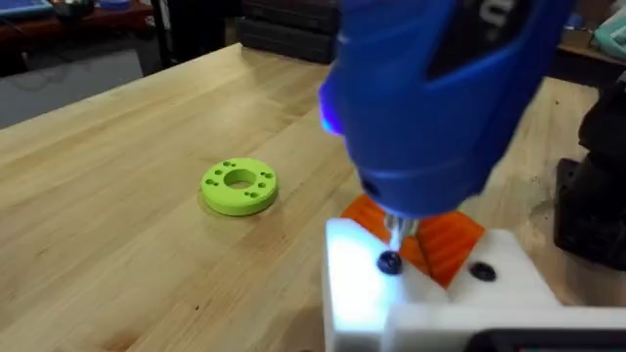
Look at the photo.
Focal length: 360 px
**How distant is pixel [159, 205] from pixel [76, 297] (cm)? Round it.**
12 centimeters

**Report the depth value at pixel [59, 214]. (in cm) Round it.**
38 centimeters

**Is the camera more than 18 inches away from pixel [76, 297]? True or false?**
false

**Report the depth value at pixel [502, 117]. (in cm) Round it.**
10 centimeters

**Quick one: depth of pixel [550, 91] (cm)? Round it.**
76 centimeters

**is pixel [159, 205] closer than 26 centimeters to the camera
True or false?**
false

